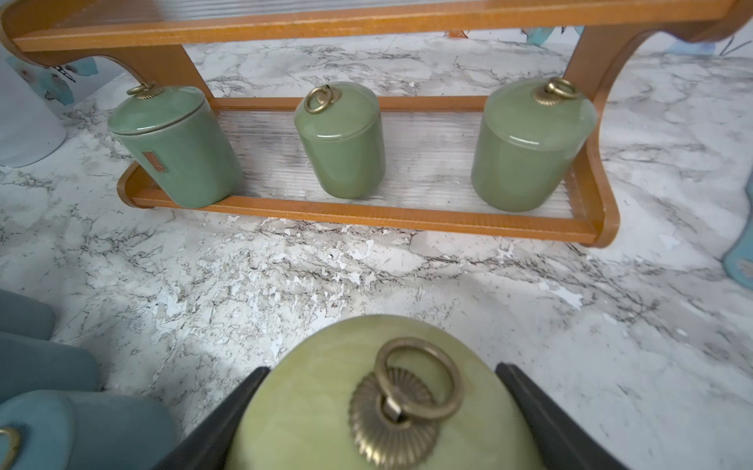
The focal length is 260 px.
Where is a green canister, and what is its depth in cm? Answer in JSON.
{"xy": [539, 116], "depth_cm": 17.5}
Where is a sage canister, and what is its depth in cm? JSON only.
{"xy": [338, 118], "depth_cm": 20.8}
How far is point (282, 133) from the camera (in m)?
0.357
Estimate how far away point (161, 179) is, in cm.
24.5
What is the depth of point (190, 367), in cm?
21.9
